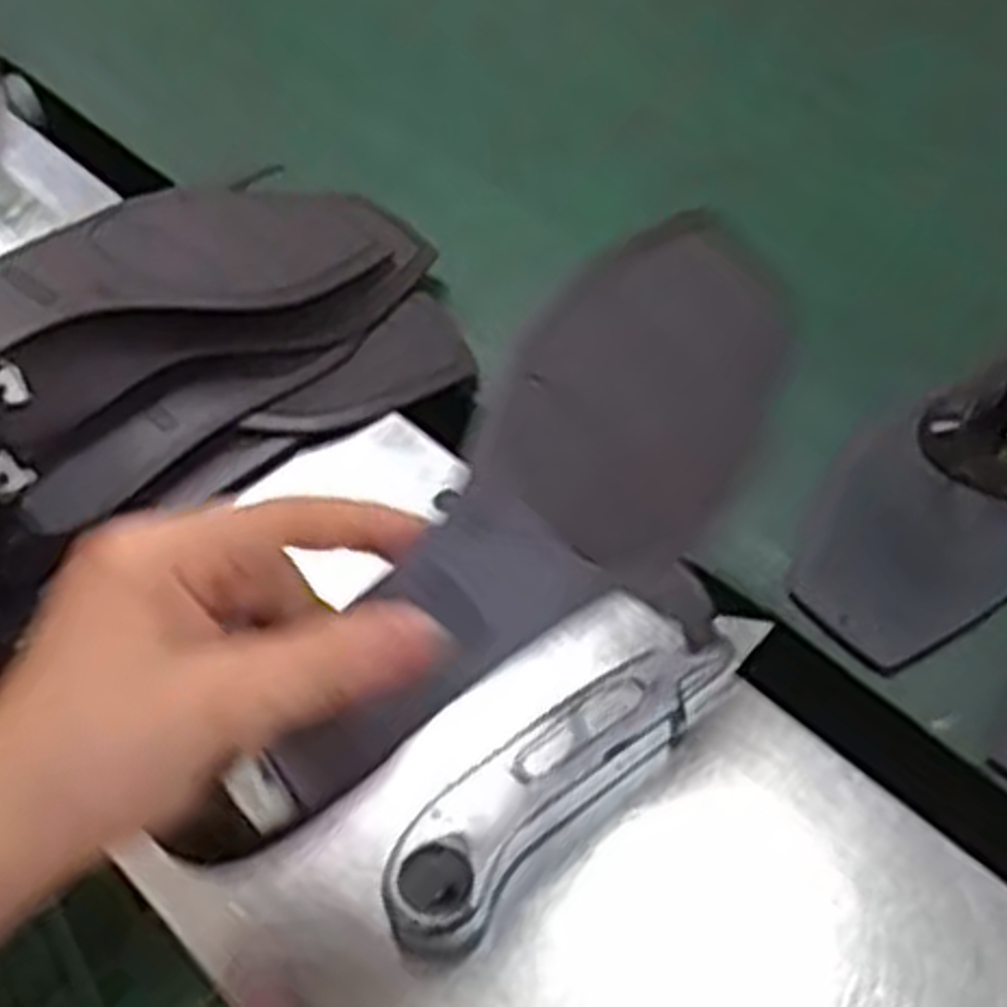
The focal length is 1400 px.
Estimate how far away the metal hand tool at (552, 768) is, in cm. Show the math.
Opposite edges: (725, 616), (400, 948)
True size across the view ≈ 15.5 cm
Apparent size = √((725 - 400)² + (948 - 616)²) = 465 px
Depth = focal length × true size / apparent size = 1400 × 15.5 / 465 = 46.7 cm
